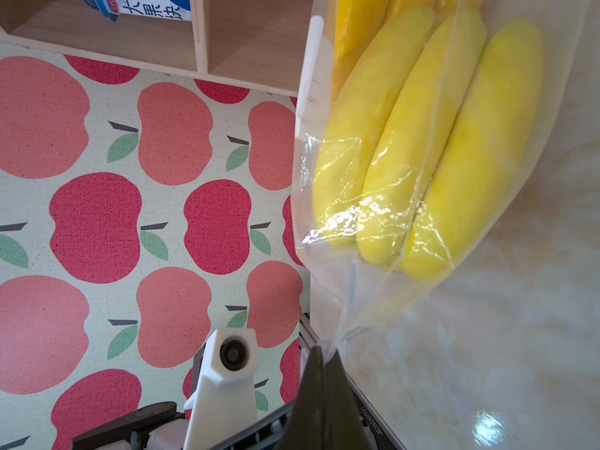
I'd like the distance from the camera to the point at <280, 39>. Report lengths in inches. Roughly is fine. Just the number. 17
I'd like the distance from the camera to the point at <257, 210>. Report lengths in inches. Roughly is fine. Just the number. 23
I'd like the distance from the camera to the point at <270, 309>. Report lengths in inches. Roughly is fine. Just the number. 24
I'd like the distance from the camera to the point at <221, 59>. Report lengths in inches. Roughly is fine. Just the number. 16
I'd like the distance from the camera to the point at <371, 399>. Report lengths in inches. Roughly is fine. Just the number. 12
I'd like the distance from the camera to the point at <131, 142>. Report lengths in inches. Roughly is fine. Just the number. 20
